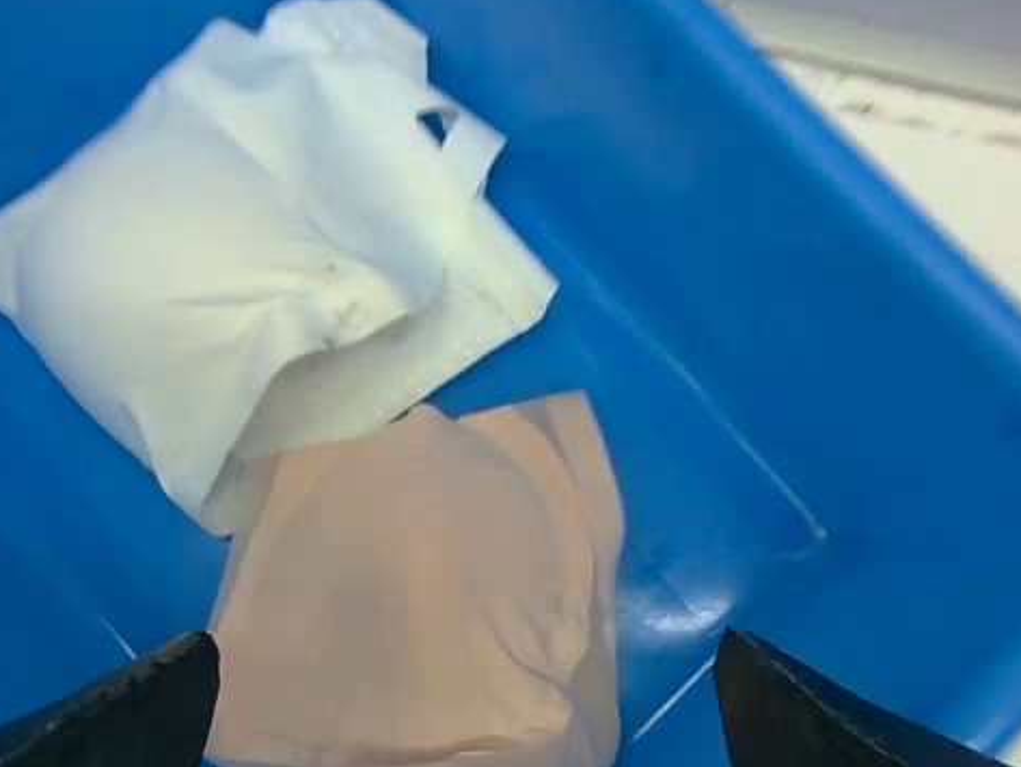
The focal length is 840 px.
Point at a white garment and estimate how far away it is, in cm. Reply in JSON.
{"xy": [264, 264], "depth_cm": 28.8}
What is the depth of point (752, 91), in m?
0.232
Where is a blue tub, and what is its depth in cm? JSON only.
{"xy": [873, 476], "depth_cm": 29.1}
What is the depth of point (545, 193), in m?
0.345
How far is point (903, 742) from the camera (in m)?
0.094
